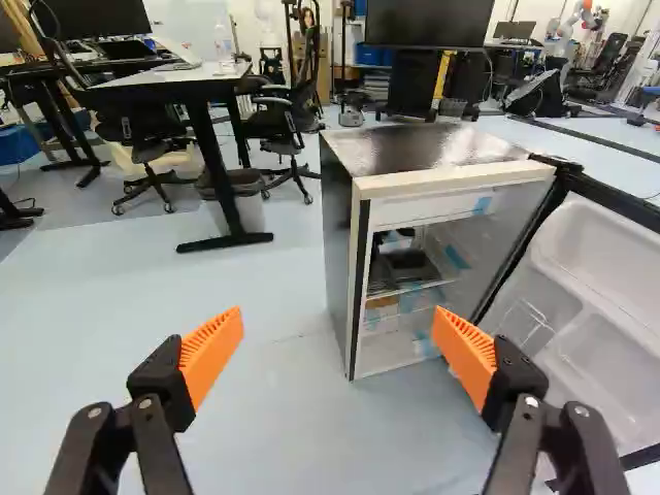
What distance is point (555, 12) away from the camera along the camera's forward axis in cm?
499.5

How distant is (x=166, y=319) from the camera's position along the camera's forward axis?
1.134m

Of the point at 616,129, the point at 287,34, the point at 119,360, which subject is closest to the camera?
the point at 119,360

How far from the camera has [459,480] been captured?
2.385 feet

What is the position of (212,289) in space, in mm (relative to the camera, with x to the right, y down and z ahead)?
(-660, 157, 1269)

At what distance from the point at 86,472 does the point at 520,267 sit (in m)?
0.727

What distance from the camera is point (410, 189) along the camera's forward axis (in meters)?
0.445

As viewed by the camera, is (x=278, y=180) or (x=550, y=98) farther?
(x=550, y=98)

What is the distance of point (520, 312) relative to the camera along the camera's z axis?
61.2cm

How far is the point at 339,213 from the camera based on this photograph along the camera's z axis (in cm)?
59.4

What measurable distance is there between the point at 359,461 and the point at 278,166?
2441 millimetres

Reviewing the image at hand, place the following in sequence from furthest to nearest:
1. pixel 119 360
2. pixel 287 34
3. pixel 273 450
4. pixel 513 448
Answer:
pixel 287 34
pixel 119 360
pixel 273 450
pixel 513 448

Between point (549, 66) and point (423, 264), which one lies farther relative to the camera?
point (549, 66)

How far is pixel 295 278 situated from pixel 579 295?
1114mm

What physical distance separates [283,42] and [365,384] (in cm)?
377.7

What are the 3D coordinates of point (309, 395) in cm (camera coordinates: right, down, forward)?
(-11.2, 50.1, 89.9)

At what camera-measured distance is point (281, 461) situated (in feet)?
2.478

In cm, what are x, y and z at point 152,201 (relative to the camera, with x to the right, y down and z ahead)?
(-151.7, -46.3, 195.7)

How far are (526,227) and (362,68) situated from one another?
4.626 metres

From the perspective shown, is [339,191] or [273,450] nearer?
[339,191]

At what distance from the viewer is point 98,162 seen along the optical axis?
2.378 metres

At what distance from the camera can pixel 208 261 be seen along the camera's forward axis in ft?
4.690

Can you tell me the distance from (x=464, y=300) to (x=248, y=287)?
1.010 meters
